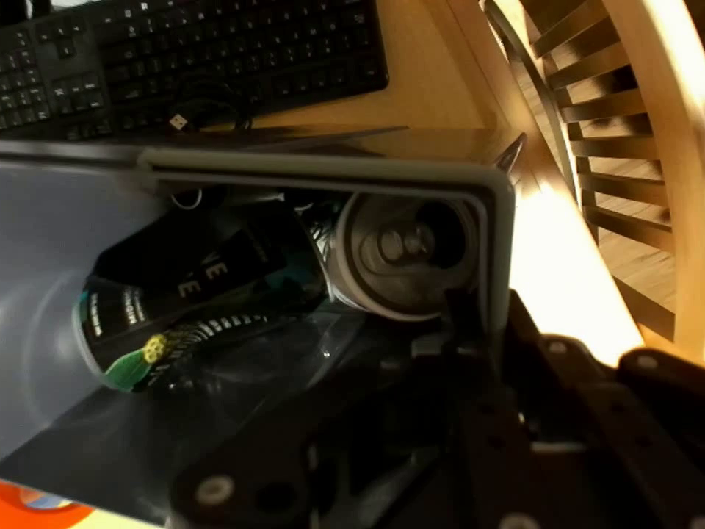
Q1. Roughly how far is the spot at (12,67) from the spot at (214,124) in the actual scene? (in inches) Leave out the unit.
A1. 9.0

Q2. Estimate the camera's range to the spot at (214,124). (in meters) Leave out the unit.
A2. 0.568

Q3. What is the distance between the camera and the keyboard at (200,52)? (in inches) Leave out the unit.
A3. 21.8

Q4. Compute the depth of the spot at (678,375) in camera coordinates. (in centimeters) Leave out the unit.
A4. 11.1

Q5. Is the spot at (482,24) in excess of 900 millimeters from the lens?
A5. No.

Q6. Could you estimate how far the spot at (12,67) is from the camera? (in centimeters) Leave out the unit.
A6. 59.5

